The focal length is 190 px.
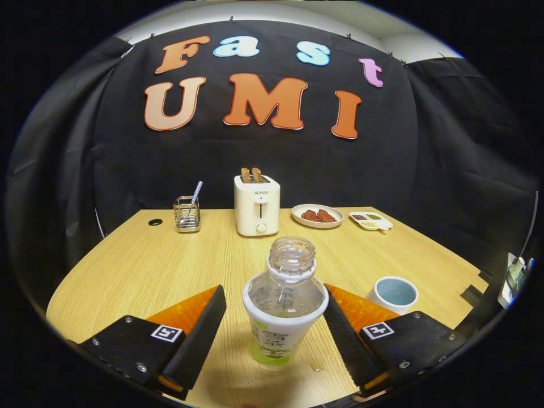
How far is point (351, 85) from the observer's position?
73.6cm

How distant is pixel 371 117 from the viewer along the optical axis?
80.8 cm

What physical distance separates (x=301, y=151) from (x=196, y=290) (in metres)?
0.729

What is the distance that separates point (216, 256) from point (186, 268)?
0.077 meters

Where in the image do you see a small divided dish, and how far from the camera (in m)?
(370, 220), 0.669 m

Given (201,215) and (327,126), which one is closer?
(201,215)

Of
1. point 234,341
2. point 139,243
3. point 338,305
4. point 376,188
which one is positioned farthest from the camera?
point 376,188

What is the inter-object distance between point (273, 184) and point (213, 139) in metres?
0.412

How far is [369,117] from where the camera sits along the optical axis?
2.647 feet

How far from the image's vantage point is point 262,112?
70.4 centimetres

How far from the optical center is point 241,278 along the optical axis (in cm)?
31.3

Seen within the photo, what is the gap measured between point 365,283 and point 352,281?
0.031 metres

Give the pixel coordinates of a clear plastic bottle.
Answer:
(285, 306)

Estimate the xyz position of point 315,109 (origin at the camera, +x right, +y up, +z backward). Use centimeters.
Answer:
(20.3, 50.9, -74.5)

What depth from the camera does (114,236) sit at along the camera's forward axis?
39.9cm

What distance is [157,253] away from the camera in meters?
0.362

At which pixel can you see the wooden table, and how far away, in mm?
(148, 267), 303 mm

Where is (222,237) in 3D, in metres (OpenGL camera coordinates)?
(-0.132, -0.100, -0.475)

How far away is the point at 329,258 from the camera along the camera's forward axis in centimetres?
41.3

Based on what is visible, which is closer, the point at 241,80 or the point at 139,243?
the point at 139,243

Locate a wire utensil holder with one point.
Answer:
[186, 214]

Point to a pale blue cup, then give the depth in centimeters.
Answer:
(396, 293), 19.9 centimeters

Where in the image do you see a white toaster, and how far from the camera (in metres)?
[256, 205], 0.469 metres
